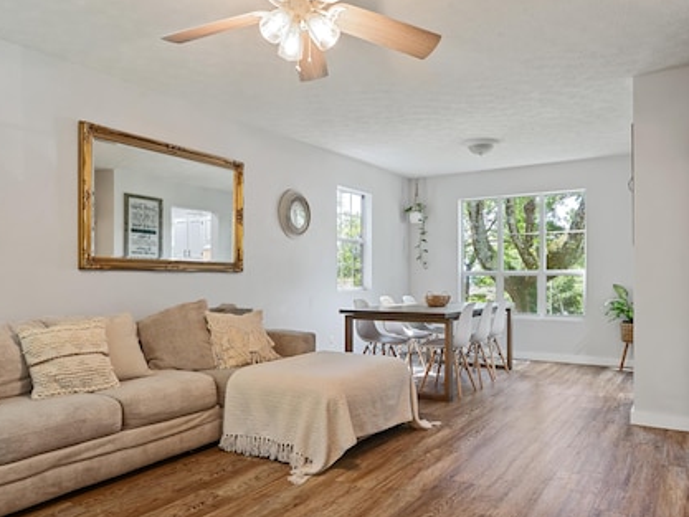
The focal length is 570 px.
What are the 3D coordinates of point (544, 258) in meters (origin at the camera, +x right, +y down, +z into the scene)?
(2.58, 0.00, 7.45)

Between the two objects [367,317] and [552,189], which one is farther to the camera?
[552,189]

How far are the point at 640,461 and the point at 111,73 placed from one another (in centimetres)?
422

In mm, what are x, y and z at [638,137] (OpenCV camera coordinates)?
(2090, -859, 4130)

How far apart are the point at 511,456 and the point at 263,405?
60.1 inches

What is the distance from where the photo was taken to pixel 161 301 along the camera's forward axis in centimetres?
440

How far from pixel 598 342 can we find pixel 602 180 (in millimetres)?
1959

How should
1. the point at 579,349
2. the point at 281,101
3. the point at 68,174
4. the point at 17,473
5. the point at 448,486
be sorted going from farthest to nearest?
the point at 579,349, the point at 281,101, the point at 68,174, the point at 448,486, the point at 17,473

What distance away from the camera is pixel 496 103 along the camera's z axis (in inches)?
183

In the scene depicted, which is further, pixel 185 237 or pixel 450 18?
pixel 185 237

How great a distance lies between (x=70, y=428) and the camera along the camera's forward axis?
107 inches

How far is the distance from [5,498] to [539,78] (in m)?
4.06

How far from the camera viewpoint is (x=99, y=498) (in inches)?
109

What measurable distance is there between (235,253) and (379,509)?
2.92 metres

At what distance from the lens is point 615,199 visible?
6909mm

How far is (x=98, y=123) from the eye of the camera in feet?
13.0

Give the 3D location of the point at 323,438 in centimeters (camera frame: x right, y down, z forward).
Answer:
(-12, 100, 316)

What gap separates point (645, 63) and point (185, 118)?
11.1 feet

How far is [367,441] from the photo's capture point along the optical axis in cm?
376

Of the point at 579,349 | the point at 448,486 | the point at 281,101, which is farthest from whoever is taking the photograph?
the point at 579,349

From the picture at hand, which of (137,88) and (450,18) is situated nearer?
(450,18)

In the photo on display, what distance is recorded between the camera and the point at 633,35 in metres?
3.40

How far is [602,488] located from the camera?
2961 mm
